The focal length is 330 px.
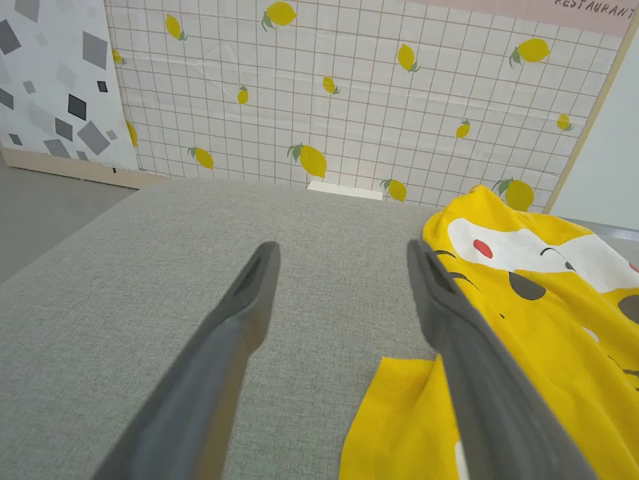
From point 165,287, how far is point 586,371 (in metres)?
0.324

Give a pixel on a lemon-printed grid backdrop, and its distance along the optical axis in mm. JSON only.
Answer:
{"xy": [338, 87], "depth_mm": 824}

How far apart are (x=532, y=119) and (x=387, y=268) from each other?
740 millimetres

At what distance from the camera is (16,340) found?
23.1 cm

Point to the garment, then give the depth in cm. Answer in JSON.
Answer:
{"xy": [571, 333], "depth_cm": 24.0}

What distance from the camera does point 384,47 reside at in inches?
29.75

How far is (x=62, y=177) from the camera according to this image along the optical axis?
116.8 centimetres

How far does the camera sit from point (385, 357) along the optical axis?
0.232m

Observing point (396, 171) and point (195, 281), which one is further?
point (396, 171)

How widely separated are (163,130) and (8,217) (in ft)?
1.745

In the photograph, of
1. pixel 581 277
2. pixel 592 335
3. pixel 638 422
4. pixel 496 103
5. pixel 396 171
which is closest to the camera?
pixel 638 422

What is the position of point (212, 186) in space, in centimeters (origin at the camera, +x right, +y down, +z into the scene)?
(-14.8, -7.4, 44.8)

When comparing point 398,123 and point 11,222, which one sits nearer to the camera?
point 398,123

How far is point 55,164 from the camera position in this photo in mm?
1126

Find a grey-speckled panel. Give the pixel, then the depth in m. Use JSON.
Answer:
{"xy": [38, 81], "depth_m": 0.954}

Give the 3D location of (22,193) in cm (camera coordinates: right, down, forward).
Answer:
(-98.8, -15.4, 107.3)

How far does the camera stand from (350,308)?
0.265 m

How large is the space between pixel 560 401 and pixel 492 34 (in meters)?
0.797

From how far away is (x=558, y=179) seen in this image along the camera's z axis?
2.774 feet

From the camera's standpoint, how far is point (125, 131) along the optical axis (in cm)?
100.0
